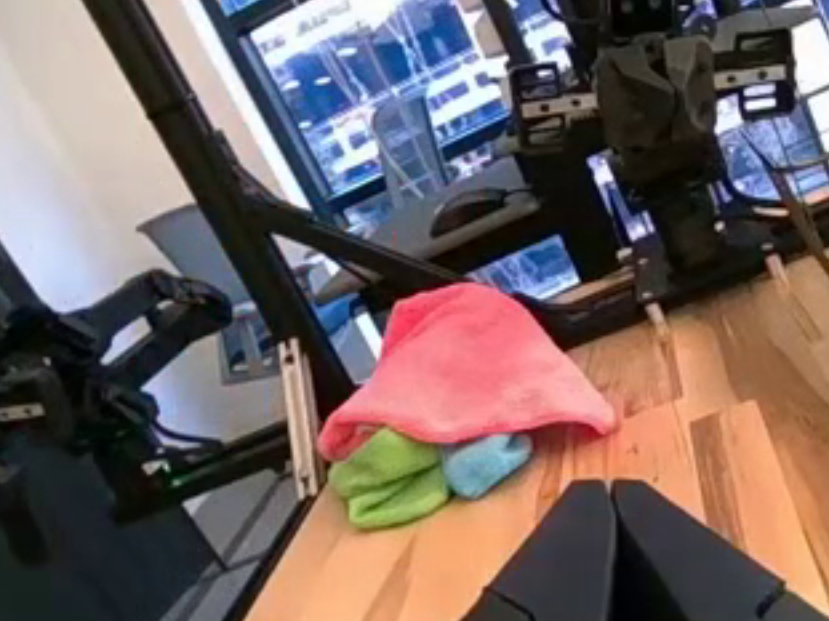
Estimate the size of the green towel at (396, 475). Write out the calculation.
Real size: about 7.9 cm
Edges: (346, 503), (438, 453)
Size in pixels = sqrt((438 - 346)^2 + (503 - 453)^2) = 105 px
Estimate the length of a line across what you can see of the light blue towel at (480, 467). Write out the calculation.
Real size: about 5.6 cm
Edges: (449, 476), (529, 455)
Size in pixels = sqrt((529 - 449)^2 + (476 - 455)^2) = 83 px
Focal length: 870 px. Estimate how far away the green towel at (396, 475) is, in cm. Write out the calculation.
Depth = focal length * real size / size in pixels = 870 * 7.9 / 105 = 65.5 cm
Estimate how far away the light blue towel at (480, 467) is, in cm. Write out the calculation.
Depth = focal length * real size / size in pixels = 870 * 5.6 / 83 = 58.7 cm
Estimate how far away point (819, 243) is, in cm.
67.8
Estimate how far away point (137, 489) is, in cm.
87.5
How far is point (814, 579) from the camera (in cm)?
36.9
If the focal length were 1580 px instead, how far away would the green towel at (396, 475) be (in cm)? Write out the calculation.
Depth = focal length * real size / size in pixels = 1580 * 7.9 / 105 = 118.9 cm
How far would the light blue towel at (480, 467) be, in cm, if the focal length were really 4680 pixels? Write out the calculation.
Depth = focal length * real size / size in pixels = 4680 * 5.6 / 83 = 315.8 cm
